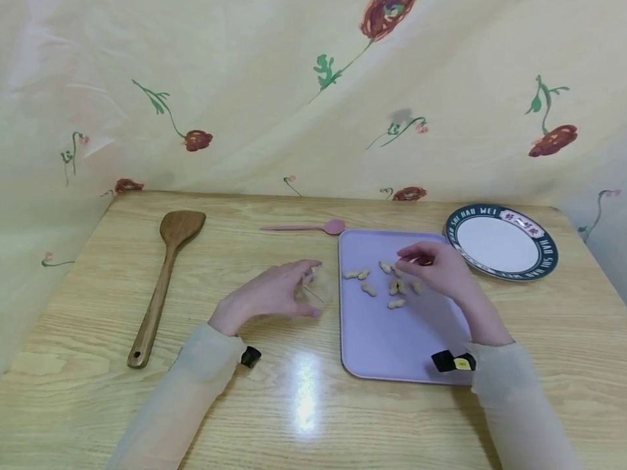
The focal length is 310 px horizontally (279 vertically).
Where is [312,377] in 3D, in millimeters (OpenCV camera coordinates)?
(-2, 234, 458)

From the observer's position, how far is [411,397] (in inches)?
17.84

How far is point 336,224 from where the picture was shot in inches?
25.56

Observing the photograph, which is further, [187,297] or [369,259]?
[369,259]

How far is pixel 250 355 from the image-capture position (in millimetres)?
439

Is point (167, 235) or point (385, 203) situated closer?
point (167, 235)

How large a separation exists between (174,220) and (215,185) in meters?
0.13

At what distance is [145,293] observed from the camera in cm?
53.8

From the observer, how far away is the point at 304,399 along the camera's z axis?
439 millimetres

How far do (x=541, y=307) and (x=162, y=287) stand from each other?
652 millimetres

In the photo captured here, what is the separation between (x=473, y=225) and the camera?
0.65 metres

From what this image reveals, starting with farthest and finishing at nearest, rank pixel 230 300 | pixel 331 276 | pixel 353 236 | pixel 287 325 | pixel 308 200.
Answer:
pixel 308 200, pixel 353 236, pixel 331 276, pixel 287 325, pixel 230 300

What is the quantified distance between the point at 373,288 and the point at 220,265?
28.8 centimetres

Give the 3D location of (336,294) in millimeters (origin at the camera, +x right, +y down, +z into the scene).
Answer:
(40, 117, 554)

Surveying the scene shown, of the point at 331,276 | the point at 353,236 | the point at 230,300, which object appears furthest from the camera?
the point at 353,236

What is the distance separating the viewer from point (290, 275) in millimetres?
459

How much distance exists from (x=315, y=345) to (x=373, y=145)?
1.309ft

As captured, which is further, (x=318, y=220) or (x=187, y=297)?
(x=318, y=220)

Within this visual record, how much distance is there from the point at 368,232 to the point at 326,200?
0.14m

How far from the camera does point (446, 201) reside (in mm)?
706

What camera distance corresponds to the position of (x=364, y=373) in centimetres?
46.4

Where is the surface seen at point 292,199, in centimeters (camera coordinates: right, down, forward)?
(-4.8, -9.0, 70.5)

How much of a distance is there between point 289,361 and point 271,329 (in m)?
0.06
